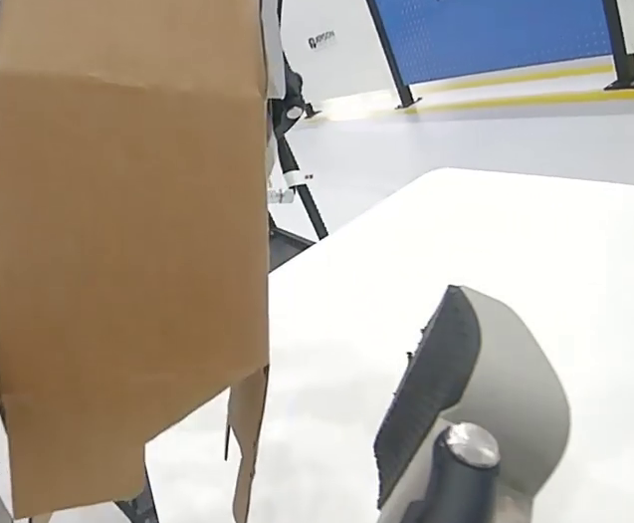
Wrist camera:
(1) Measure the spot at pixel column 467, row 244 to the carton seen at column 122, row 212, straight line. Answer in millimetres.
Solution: 537 mm
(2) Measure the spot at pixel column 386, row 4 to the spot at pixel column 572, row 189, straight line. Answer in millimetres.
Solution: 2721 mm
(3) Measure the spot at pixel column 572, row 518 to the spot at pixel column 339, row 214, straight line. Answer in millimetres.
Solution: 2083 mm
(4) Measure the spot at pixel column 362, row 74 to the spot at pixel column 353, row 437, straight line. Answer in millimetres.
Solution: 3398 mm
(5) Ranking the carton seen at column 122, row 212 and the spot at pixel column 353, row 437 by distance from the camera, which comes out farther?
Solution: the spot at pixel column 353, row 437
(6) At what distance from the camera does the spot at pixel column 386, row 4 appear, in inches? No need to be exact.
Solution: 116 in
